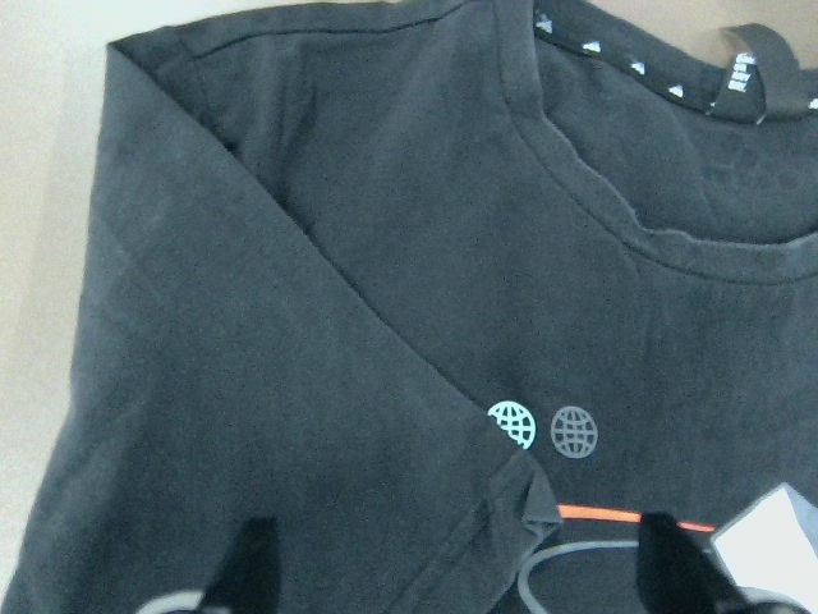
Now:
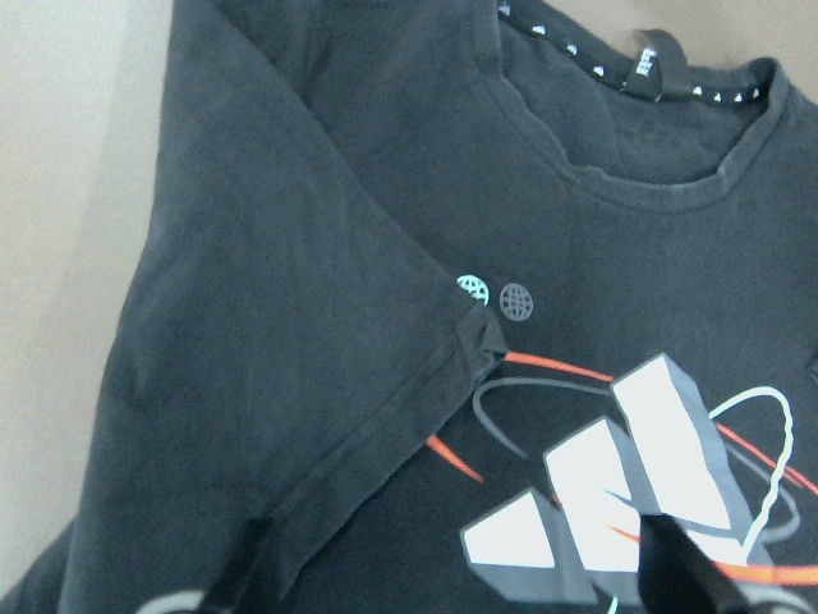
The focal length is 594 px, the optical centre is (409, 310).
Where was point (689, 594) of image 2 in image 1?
on the gripper
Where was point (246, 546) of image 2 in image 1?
on the gripper
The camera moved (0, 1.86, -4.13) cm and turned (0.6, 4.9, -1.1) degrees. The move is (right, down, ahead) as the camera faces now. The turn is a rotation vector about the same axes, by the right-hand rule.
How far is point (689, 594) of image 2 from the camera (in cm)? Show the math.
In image 1: it moves with the camera, so can't triangulate
Depth ≈ 11.1 cm
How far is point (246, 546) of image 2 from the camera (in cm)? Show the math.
In image 1: it moves with the camera, so can't triangulate
Depth ≈ 12.1 cm
